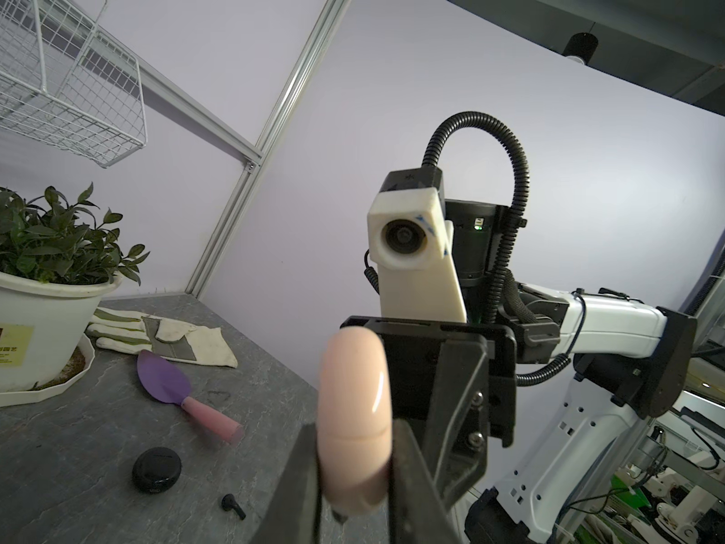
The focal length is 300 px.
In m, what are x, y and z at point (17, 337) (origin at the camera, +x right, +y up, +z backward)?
(-0.359, -0.064, -0.299)

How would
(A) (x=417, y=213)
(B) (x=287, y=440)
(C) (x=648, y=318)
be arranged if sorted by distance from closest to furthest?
(A) (x=417, y=213), (C) (x=648, y=318), (B) (x=287, y=440)

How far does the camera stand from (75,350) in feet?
1.378

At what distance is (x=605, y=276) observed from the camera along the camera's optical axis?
27.70 inches

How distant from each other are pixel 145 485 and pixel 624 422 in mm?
563

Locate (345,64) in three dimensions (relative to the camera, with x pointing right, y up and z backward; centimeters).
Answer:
(-4.7, 50.6, -78.8)

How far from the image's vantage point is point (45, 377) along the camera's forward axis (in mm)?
344

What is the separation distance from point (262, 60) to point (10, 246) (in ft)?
1.914

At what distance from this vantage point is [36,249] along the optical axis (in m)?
0.282

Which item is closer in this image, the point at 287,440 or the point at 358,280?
the point at 287,440

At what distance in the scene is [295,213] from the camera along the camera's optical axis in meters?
0.813

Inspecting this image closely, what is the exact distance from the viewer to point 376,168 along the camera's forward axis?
0.778 m

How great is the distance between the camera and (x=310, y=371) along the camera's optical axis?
80.1 cm

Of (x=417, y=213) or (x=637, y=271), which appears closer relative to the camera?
(x=417, y=213)

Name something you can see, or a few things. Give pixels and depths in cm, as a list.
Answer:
- black case (156,469): 33.0 cm
- purple trowel (171,381): 47.0 cm

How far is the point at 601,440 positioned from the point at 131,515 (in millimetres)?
541

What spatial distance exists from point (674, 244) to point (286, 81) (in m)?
0.954

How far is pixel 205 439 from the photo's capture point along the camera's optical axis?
1.390ft
